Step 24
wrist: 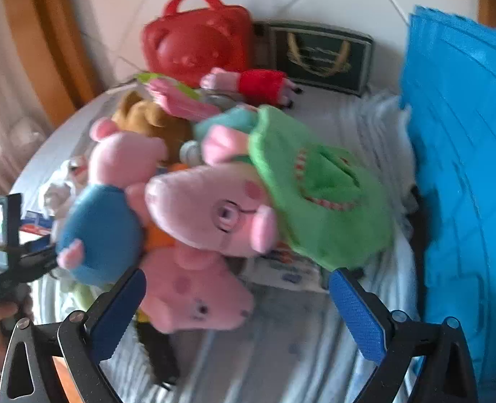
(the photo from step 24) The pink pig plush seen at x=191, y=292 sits 18.0 centimetres from the camera.
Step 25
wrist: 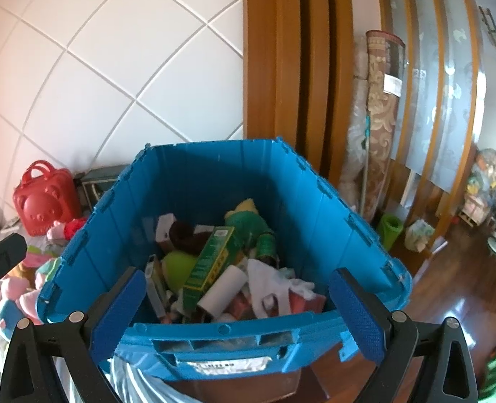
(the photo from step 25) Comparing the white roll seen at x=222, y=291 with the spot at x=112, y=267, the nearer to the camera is the spot at x=112, y=267.
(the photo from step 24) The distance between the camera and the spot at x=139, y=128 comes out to 28.0 centimetres.
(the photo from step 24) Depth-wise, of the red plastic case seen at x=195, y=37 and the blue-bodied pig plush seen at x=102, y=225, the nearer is the blue-bodied pig plush.
